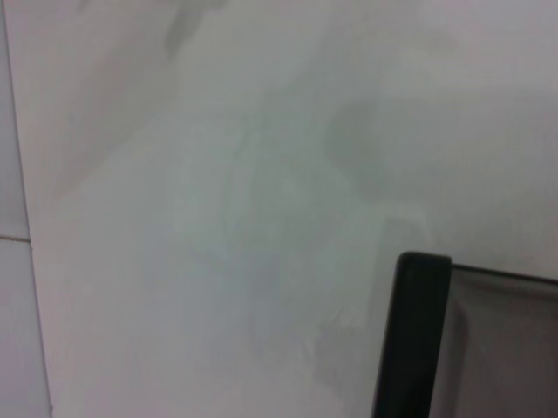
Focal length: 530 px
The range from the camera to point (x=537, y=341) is 21.5 centimetres.
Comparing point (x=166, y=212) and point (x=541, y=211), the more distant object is point (x=166, y=212).
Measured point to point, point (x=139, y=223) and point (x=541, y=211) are 25.1 centimetres apart.
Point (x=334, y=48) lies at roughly 29.6 centimetres from the camera.
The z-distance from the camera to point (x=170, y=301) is 33.8 centimetres.
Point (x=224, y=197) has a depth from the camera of 32.6 centimetres.
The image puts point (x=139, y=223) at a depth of 36.8 centimetres.
